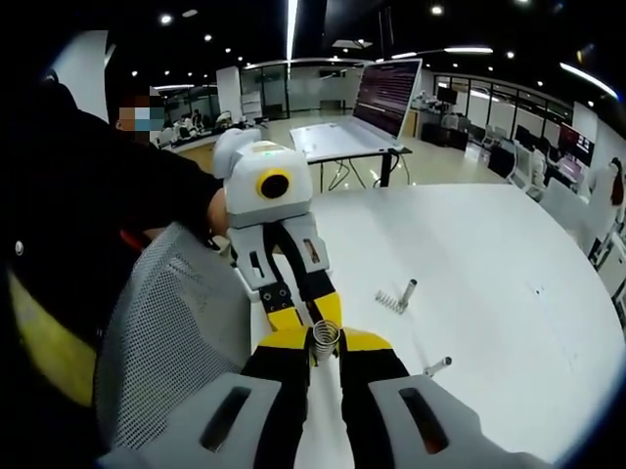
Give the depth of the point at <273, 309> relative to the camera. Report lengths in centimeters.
~14.1 cm
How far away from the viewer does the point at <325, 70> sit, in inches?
~176.4 in
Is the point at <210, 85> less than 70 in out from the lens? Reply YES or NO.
NO
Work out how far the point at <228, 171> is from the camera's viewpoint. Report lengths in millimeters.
~153 mm
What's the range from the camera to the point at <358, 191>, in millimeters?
~581 mm
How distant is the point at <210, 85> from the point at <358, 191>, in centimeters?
~684.5 cm
